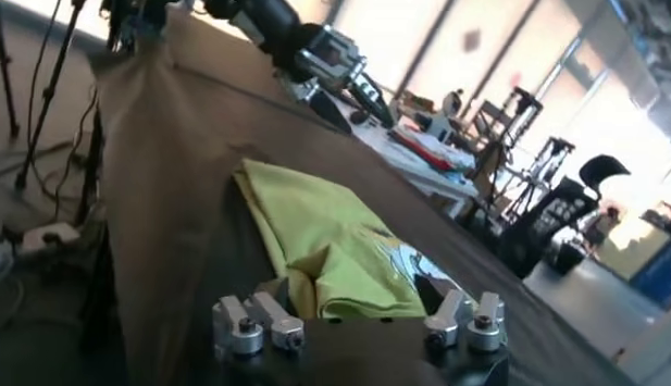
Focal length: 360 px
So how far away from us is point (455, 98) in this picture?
roughly 3055 mm

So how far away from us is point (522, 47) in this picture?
roughly 5012 mm

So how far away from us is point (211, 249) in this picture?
roughly 290 mm

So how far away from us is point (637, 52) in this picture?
roughly 5429 mm

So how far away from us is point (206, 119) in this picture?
roughly 556 mm

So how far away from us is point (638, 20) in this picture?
roughly 5191 mm

